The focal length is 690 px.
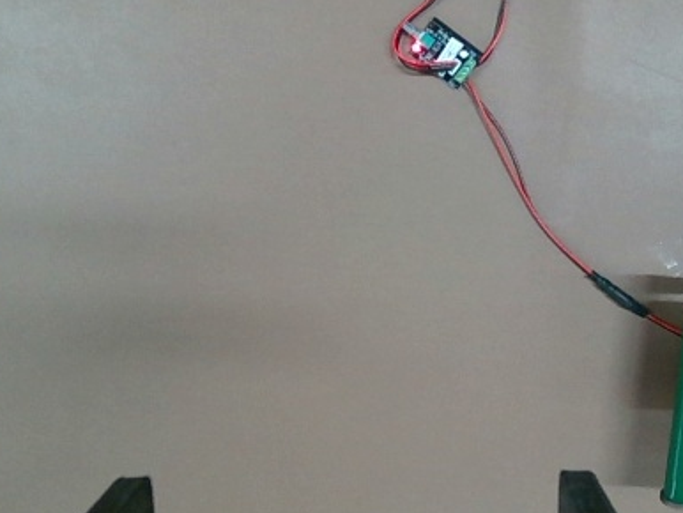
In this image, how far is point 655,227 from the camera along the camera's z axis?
55.0cm

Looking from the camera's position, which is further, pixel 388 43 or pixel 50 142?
pixel 50 142

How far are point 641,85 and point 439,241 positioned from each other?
0.681 feet

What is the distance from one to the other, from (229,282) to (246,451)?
15.1 cm

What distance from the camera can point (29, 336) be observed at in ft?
1.993

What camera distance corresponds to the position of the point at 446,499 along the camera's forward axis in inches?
23.83

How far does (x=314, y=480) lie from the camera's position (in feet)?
2.005

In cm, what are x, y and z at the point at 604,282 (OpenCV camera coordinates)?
(22.0, 2.2, 55.8)

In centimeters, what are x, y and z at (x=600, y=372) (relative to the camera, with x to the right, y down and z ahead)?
(22.3, 10.0, 57.5)

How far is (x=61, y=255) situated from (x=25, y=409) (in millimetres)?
140

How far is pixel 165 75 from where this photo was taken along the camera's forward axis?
56.0cm

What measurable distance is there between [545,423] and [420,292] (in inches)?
6.30

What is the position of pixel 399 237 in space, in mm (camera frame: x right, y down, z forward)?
(48, -16, 568)

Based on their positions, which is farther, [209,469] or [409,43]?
[209,469]

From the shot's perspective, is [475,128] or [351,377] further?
[351,377]

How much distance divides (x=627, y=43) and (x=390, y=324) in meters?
0.301

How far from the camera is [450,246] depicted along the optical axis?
0.566 metres

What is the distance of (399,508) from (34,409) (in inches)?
12.89

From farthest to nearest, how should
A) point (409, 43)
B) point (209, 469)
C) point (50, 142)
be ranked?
point (209, 469)
point (50, 142)
point (409, 43)

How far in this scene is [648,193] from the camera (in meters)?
0.545

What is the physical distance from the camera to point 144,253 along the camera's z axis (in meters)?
0.587

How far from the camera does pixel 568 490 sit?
0.145 m

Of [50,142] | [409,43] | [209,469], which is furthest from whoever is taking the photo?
[209,469]
